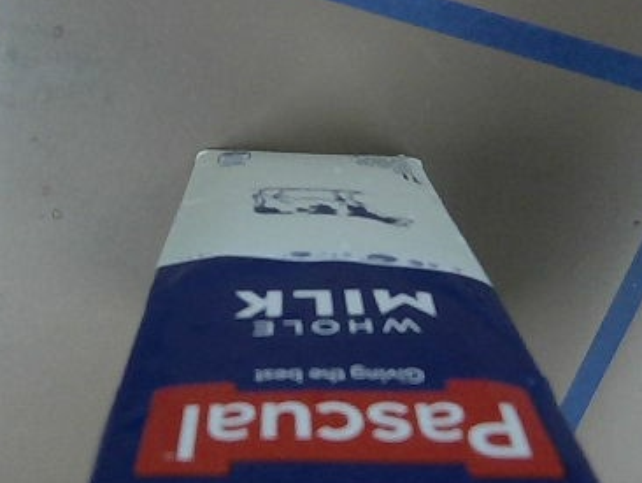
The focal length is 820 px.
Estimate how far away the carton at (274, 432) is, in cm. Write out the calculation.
Actual span: about 6.7 cm
Edges: (106, 432), (570, 432)
Apparent span = 570 - 106 = 464 px
Depth = focal length * actual span / apparent span = 820 * 6.7 / 464 = 11.8 cm
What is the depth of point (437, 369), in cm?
13.0
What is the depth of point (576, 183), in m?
0.269
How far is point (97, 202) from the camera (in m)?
0.275
